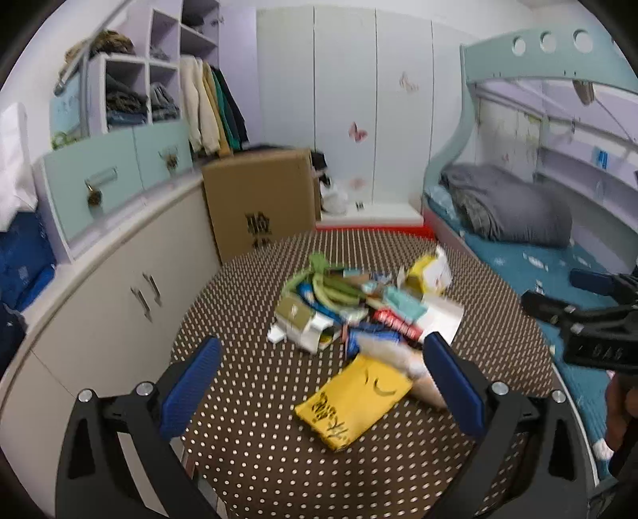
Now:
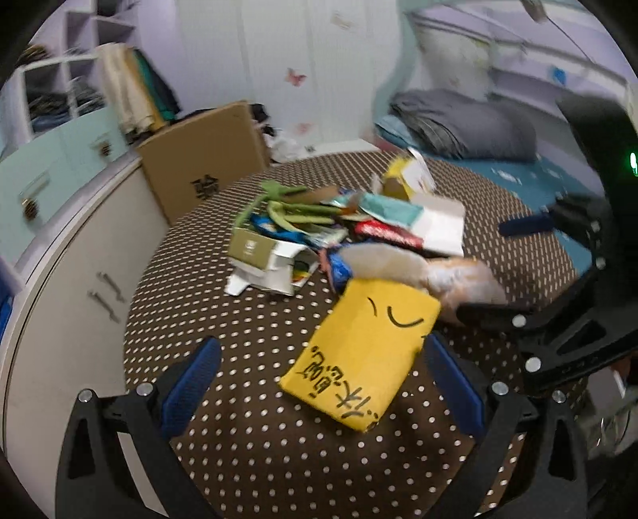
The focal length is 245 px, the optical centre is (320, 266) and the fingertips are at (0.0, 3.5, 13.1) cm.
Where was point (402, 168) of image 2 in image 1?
[424, 267]
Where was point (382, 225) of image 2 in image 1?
[393, 316]
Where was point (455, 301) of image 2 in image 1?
[423, 385]
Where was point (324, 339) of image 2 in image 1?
[330, 389]
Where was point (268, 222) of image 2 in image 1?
[310, 291]
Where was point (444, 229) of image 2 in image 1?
[441, 326]
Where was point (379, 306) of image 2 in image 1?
[370, 377]
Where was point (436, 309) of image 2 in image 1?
[407, 388]
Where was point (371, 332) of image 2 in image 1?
[361, 392]
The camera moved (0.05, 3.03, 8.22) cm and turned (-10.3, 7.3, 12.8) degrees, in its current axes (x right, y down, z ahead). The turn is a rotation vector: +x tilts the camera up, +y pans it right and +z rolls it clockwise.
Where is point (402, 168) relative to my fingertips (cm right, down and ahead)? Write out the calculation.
In image 1: (424, 267)
Lens distortion: too large to triangulate
Depth by eye ≈ 27.6 cm
Right of the camera ≈ 10.2 cm
Down from the camera ≈ -12.2 cm
Offset = (right, down, depth) - fingertips = (10.2, -12.2, 27.6) - (0.0, 3.5, 13.1) = (10.2, -15.7, 14.5) cm
Between the fingers? no
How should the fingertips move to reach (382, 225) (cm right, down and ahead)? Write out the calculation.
In image 1: (393, 316)
Lens distortion: too large to triangulate
Depth by eye ≈ 23.3 cm
Right of the camera ≈ 6.1 cm
Down from the camera ≈ -4.0 cm
Offset = (right, down, depth) - fingertips = (6.1, -4.0, 23.3) - (0.0, 3.5, 13.1) = (6.1, -7.5, 10.2) cm
Between the fingers? no
